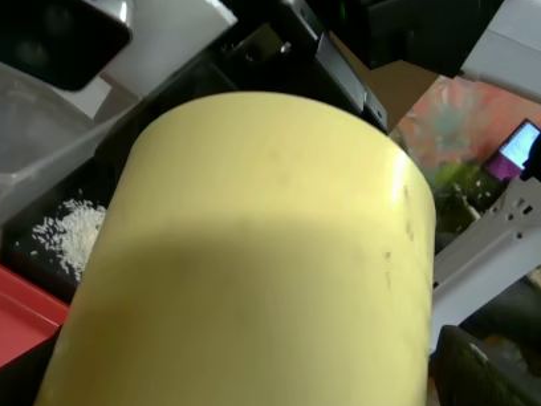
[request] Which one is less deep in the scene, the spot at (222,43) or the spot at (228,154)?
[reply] the spot at (228,154)
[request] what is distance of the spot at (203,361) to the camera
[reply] approx. 2.5 in
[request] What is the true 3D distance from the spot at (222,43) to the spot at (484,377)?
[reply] approx. 4.9 in
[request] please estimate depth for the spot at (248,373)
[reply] approx. 2.5 in
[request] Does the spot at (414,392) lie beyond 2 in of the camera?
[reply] yes
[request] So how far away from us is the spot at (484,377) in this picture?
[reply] approx. 2.9 in
